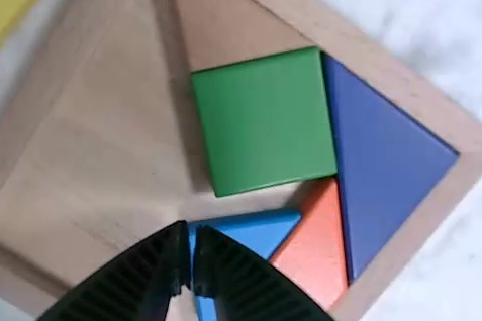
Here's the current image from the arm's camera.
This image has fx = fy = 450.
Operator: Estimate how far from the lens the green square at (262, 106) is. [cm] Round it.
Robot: Approximately 12 centimetres.
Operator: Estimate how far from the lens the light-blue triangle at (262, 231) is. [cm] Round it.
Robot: Approximately 13 centimetres.
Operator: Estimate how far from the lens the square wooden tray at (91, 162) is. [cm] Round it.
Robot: Approximately 13 centimetres.
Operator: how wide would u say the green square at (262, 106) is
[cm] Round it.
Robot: Looks like 3 centimetres.
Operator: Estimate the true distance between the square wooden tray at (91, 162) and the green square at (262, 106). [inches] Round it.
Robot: That's roughly 2 inches.
